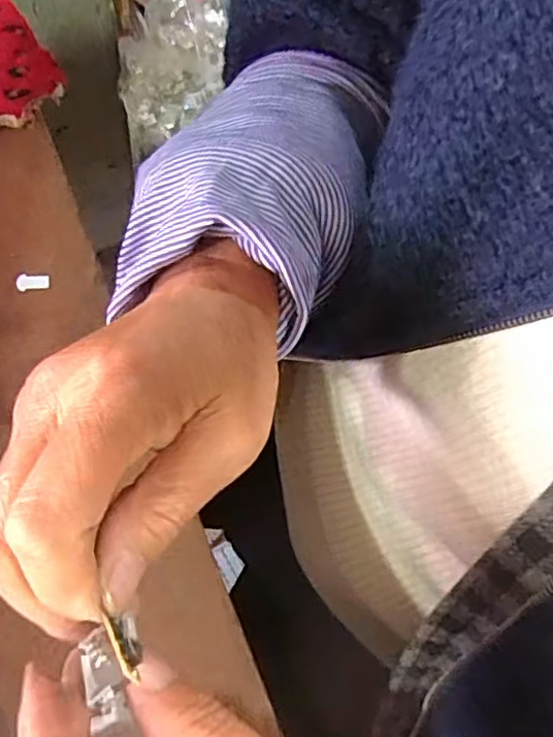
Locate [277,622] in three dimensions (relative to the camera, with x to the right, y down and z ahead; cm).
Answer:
(-0.2, 21.4, 55.3)

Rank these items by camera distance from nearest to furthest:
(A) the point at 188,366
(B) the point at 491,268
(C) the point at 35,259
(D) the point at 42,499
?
(D) the point at 42,499
(A) the point at 188,366
(B) the point at 491,268
(C) the point at 35,259

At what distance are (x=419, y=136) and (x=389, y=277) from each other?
56 mm

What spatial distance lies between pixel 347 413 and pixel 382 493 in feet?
0.159

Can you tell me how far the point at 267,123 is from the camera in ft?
0.886

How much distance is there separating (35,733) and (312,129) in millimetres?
239

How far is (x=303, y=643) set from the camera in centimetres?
54.5

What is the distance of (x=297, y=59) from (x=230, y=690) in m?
0.289

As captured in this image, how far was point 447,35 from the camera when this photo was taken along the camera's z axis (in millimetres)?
219

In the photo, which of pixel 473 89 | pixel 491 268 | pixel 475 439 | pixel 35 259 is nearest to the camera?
pixel 473 89

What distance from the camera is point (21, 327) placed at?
331 millimetres

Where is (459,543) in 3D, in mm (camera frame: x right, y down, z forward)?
(77, 76, 298)

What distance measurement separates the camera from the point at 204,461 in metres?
0.197

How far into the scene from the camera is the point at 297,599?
0.562m

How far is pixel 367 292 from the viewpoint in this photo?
0.910 ft

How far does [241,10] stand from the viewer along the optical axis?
32.7 cm

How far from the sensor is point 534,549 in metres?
0.255

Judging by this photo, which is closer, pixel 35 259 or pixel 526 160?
pixel 526 160

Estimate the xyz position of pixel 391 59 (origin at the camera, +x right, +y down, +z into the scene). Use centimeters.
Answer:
(5.0, -14.0, 31.2)

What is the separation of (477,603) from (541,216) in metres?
0.155

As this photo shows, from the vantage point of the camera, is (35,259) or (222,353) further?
(35,259)

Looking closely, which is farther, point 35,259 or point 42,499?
point 35,259

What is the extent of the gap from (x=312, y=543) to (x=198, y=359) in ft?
0.870
